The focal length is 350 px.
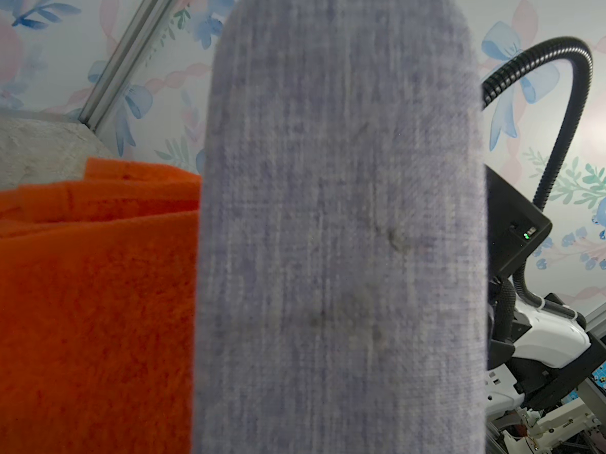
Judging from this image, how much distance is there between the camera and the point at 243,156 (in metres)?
0.06

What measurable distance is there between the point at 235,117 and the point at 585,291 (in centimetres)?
82.5

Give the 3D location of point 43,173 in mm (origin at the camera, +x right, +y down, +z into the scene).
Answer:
(-409, -77, 607)

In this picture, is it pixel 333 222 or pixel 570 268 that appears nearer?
pixel 333 222

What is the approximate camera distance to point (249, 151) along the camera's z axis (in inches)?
2.49

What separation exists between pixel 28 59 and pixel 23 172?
0.20 metres

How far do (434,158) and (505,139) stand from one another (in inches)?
26.73

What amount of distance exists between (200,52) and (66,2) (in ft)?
0.71

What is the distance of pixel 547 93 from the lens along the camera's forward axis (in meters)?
0.59

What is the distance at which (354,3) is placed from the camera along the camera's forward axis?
0.06 m

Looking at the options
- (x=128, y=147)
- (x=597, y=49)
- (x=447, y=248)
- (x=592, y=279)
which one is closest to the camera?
(x=447, y=248)

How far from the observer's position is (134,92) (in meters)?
0.81

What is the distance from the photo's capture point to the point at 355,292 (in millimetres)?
58

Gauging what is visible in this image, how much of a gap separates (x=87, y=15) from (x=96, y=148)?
0.22 meters

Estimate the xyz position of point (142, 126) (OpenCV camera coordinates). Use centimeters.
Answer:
(-34.4, -20.1, 81.6)

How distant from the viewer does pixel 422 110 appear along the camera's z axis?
0.06 metres

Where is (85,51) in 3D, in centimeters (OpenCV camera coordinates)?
(-40.0, -30.5, 72.0)

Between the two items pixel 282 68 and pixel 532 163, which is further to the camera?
pixel 532 163

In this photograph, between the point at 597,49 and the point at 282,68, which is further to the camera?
the point at 597,49

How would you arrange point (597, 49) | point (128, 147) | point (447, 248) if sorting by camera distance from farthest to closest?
1. point (128, 147)
2. point (597, 49)
3. point (447, 248)

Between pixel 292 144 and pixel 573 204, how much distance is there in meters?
0.75

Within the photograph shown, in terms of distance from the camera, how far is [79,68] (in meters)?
0.73

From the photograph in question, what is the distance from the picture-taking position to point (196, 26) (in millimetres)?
748
